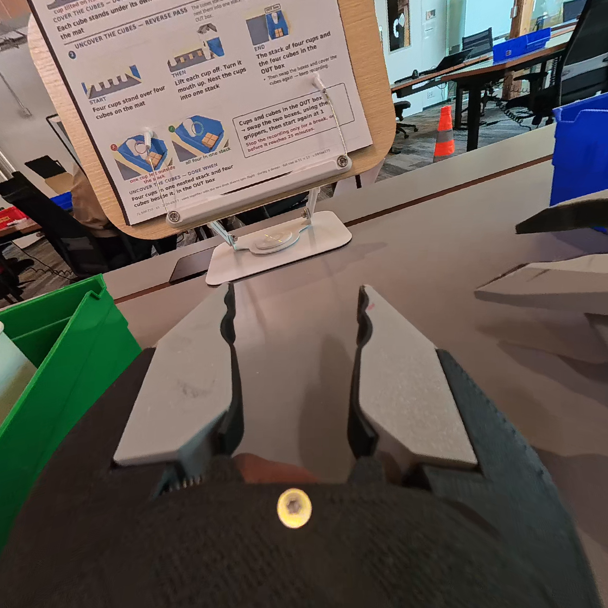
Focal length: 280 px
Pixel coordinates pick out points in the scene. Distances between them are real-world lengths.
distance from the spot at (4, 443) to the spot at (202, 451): 11.2 cm
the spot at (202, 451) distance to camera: 6.4 cm
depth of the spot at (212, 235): 254.5 cm
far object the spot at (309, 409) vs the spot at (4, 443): the spot at (309, 409)
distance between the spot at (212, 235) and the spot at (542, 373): 264.3 cm
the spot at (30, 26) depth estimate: 27.2 cm
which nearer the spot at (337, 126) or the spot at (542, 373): the spot at (542, 373)
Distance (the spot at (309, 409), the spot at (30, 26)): 43.9 cm
